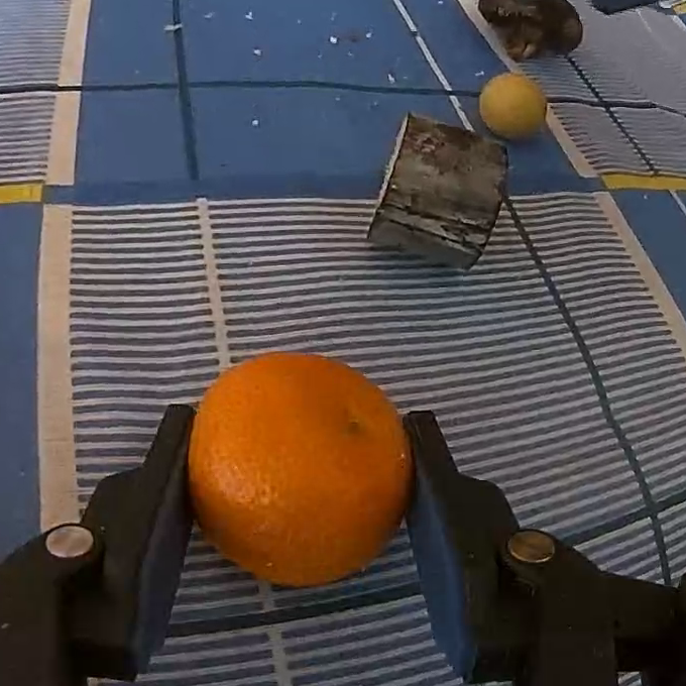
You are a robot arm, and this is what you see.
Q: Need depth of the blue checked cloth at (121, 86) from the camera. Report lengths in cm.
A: About 18.6 cm.
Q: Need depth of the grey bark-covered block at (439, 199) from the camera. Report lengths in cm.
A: About 14.0 cm.
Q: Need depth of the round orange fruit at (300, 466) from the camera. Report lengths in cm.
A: About 9.1 cm.
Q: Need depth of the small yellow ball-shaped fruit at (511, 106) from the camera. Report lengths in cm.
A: About 19.2 cm.
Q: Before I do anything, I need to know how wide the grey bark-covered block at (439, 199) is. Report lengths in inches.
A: Somewhere near 1.1 in.
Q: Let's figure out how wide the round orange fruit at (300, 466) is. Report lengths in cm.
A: The round orange fruit at (300, 466): about 3.7 cm.
